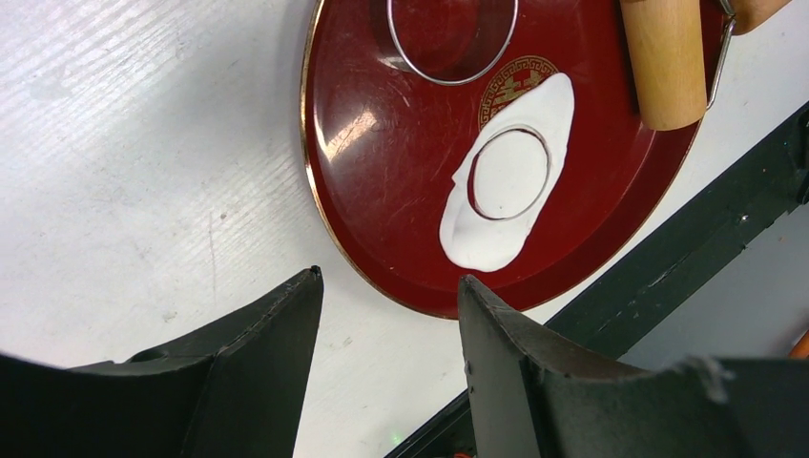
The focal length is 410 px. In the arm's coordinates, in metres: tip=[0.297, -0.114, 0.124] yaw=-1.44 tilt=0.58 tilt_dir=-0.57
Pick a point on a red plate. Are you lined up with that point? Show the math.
Red plate: pixel (388, 124)
Spot straight below the gripper: (326, 192)
Error right in the image ≈ 0.043 m
Error up in the image ≈ 0.033 m
Image right, in the arm's axes = (cos(yaw), sin(yaw)) = (cos(-1.44), sin(-1.44)) = (0.130, -0.991)
Image up, in the arm's axes = (-sin(yaw), cos(yaw)) = (0.991, 0.130)
Move = error right × image right + error up × image up = 0.043 × (0.130, -0.991) + 0.033 × (0.991, 0.130) = (0.038, -0.038) m
New position = tip + move = (0.297, -0.114) + (0.038, -0.038) = (0.335, -0.152) m
Length of the move = √(0.038² + (-0.038)²) = 0.054 m
Lined up (within 0.02 m)? 0.054 ≥ 0.02, so no
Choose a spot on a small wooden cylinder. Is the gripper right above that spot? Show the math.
Small wooden cylinder: pixel (661, 21)
Spot straight below the gripper: (326, 192)
Error right in the image ≈ 0.205 m
Error up in the image ≈ 0.088 m
Image right, in the arm's axes = (cos(yaw), sin(yaw)) = (cos(-1.44), sin(-1.44)) = (0.130, -0.991)
Image up, in the arm's axes = (-sin(yaw), cos(yaw)) = (0.991, 0.130)
Move = error right × image right + error up × image up = 0.205 × (0.130, -0.991) + 0.088 × (0.991, 0.130) = (0.114, -0.192) m
New position = tip + move = (0.297, -0.114) + (0.114, -0.192) = (0.411, -0.306) m
Length of the move = √(0.114² + (-0.192)²) = 0.223 m
Lined up (within 0.02 m)? 0.223 ≥ 0.02, so no
